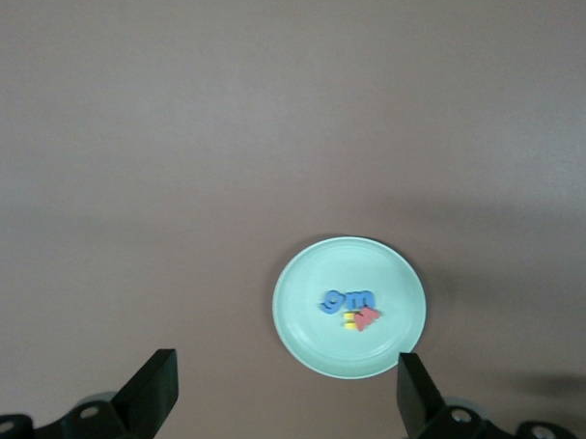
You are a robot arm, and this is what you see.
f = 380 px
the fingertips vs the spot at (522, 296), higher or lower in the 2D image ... lower
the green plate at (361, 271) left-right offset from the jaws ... right 8 cm
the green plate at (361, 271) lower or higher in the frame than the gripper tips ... higher
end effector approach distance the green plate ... 34 cm
